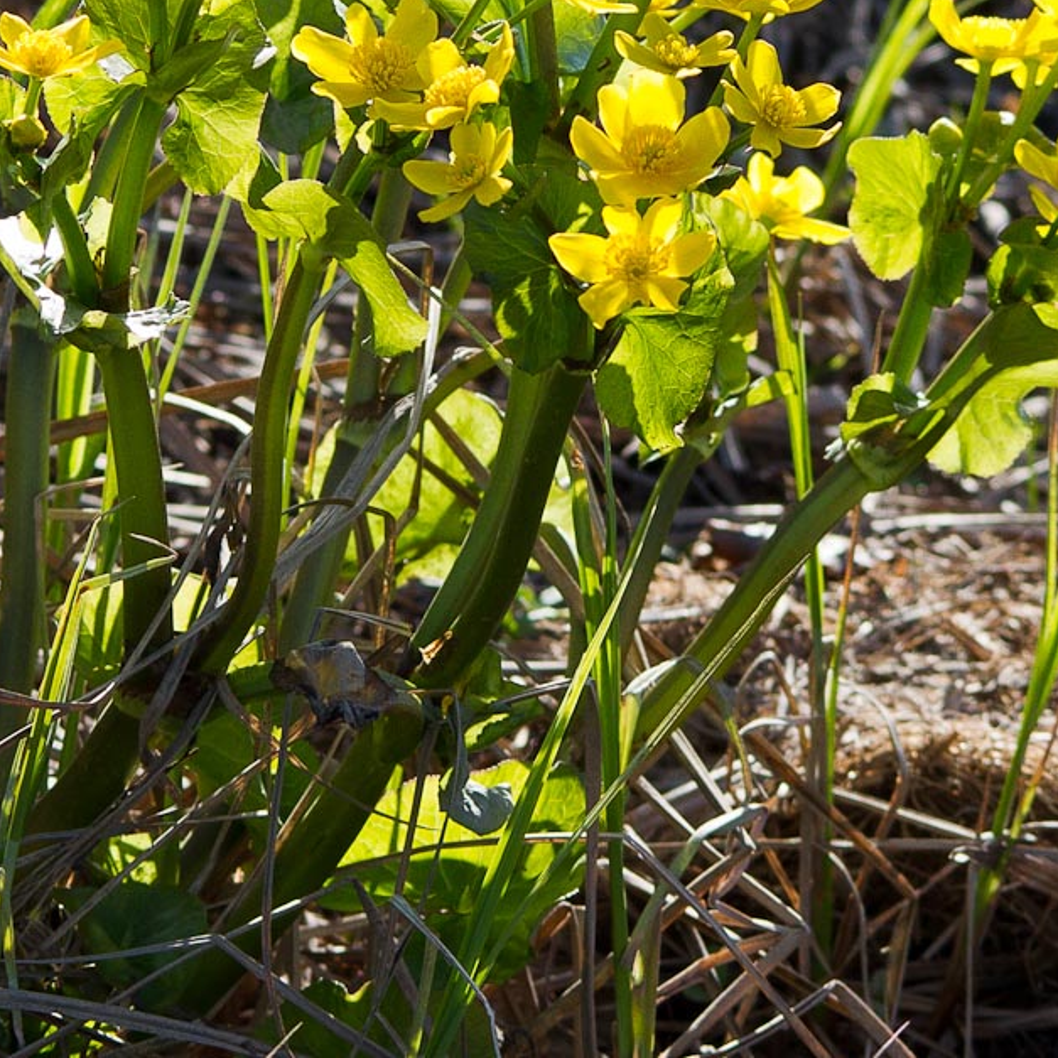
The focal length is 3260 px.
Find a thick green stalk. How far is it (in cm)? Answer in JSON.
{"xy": [21, 535], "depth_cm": 80.1}
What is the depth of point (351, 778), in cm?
79.4
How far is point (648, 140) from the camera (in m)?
0.681
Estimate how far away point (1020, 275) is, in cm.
74.2
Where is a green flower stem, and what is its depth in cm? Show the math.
Position in the image: (446, 636)
Opposite edges: (223, 991), (582, 373)
Apparent span = √((582 − 223)² + (991 − 373)²) = 715 px
Actual span ≈ 17.0 cm
Distance = focal length × actual span ÷ apparent span = 3260 × 17.0 ÷ 715 = 77.5 cm
